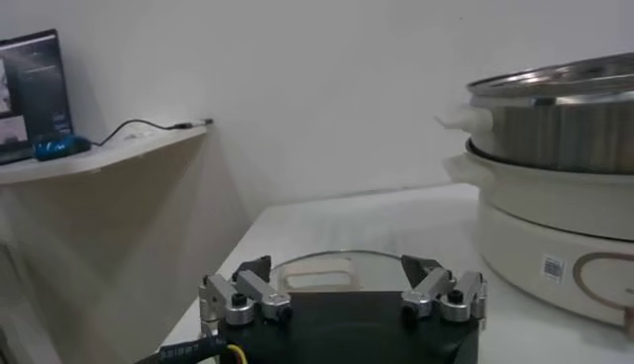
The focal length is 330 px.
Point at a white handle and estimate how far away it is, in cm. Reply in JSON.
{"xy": [470, 119], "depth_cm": 33.3}
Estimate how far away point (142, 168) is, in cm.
78.5
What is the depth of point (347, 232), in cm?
55.9
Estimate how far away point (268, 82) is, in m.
0.689
